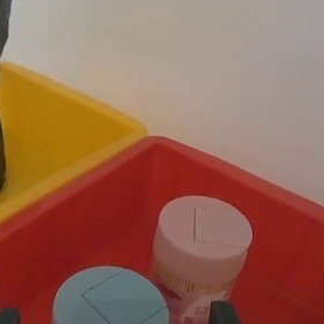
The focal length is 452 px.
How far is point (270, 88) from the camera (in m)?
0.31
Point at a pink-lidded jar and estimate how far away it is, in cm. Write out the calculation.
Location: (202, 263)
Edges: (153, 261), (236, 279)
Size in the image = √((236 - 153)² + (279 - 261)²) = 85 px
Real size ≈ 4.3 cm
Depth = focal length · real size / size in the image = 452 · 4.3 / 85 = 22.9 cm
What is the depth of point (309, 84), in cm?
29.3
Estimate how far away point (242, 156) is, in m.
0.35
